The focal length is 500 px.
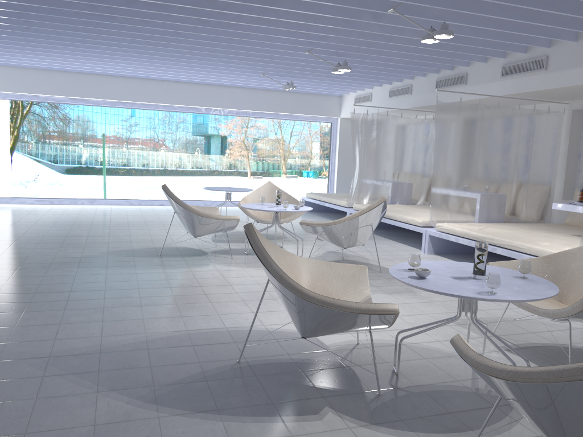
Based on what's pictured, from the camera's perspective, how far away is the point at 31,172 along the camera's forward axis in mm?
10775

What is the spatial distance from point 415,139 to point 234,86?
387 cm

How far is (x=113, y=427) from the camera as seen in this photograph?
6.65ft

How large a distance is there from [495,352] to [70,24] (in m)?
5.41

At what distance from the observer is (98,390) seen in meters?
2.33

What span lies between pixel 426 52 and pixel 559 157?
2320 mm

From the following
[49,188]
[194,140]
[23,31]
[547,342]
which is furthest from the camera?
[194,140]

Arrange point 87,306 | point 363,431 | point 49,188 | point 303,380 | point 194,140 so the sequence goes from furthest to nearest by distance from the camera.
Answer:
point 194,140, point 49,188, point 87,306, point 303,380, point 363,431

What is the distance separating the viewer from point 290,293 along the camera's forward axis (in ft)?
7.62

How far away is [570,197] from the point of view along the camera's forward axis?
6760 mm

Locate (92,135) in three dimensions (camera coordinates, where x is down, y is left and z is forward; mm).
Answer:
(-1829, 4363, 11071)

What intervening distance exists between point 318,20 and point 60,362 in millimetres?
4008

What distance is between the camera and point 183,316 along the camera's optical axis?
3.42 meters

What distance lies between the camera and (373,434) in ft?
6.77

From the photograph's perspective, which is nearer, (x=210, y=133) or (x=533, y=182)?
(x=533, y=182)

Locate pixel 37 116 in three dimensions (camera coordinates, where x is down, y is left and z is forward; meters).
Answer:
(-2.16, 5.38, 10.68)

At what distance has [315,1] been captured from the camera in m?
4.38

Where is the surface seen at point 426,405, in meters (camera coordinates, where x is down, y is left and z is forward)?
(0.86, -0.62, 2.32)

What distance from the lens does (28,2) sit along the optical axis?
192 inches

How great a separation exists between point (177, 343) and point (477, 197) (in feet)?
15.4

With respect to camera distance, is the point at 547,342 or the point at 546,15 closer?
the point at 547,342

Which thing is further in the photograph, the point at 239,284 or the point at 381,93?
the point at 381,93

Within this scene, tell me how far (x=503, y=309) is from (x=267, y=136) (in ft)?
29.9
